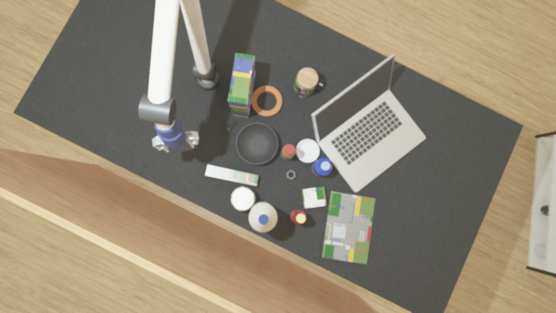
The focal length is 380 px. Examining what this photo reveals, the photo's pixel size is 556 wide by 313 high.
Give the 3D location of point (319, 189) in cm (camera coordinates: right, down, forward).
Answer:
(15.1, 12.1, 139.8)

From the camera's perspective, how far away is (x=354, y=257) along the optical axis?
1400 mm

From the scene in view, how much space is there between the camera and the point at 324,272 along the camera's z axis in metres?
2.31

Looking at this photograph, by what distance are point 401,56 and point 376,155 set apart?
4.205 ft

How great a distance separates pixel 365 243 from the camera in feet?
4.62

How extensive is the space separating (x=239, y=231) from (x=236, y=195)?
105.4cm

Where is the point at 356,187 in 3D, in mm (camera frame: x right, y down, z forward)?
(292, 117, 1423)

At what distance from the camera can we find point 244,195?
1.31m

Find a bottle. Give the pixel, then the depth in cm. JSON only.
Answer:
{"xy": [298, 217], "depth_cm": 127.1}

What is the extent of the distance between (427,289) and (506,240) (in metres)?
1.31

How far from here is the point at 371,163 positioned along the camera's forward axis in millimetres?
1435

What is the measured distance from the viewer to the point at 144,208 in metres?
1.66

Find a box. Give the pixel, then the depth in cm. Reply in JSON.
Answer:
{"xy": [314, 197], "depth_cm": 139.5}

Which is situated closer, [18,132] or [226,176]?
[226,176]

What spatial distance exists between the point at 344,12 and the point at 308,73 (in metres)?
1.34

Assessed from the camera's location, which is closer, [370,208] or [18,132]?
[370,208]

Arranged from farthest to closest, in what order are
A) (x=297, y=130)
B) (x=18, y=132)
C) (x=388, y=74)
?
(x=18, y=132) > (x=297, y=130) > (x=388, y=74)

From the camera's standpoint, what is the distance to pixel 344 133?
143.9 cm

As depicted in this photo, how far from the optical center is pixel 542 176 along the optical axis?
7.953ft
